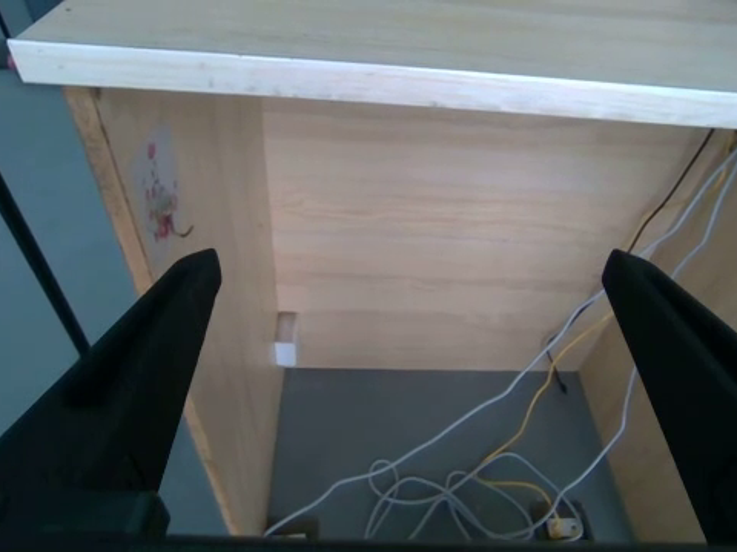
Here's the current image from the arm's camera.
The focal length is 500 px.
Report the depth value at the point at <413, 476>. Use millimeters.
1052
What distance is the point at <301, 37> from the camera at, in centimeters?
24.4
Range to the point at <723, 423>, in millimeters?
85
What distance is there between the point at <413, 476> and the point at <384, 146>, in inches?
26.8
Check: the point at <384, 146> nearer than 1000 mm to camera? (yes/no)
Yes
